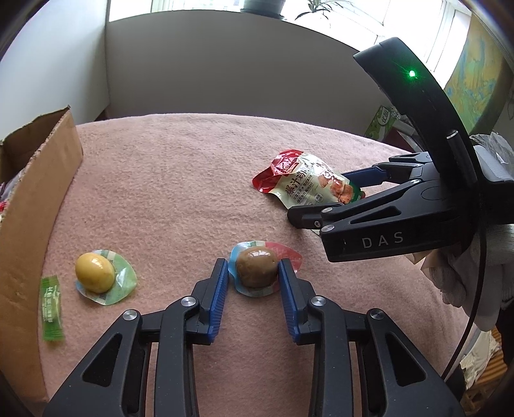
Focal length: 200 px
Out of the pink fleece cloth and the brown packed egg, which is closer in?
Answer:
The brown packed egg
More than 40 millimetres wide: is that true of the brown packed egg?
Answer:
No
